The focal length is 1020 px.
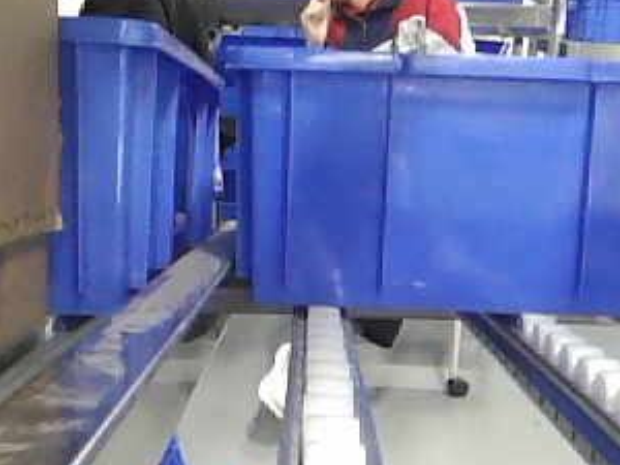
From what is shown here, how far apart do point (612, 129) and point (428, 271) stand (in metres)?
0.154

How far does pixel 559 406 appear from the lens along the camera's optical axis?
566 mm

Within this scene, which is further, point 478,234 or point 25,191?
point 478,234

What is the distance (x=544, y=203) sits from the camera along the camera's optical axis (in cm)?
69.1

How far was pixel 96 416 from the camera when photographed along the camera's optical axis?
361 mm

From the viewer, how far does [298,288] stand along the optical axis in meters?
0.712

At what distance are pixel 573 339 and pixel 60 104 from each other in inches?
13.22

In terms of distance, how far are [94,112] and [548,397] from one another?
12.41 inches

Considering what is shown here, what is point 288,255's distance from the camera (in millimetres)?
706

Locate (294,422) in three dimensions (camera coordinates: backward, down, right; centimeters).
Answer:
(-41.5, 7.8, -0.6)

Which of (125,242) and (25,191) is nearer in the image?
(25,191)

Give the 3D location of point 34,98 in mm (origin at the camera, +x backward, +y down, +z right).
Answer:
(-533, -69, -142)

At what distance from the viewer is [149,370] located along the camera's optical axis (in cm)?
44.4

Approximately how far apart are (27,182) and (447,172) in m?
0.289

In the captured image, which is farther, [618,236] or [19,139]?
[618,236]

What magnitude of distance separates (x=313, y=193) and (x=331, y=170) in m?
0.020

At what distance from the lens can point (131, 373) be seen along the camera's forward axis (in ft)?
1.405

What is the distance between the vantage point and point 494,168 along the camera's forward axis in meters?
0.687

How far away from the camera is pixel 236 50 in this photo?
0.671m

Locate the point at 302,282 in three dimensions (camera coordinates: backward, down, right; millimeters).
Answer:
(-711, 35, -5)

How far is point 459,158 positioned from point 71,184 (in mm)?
254
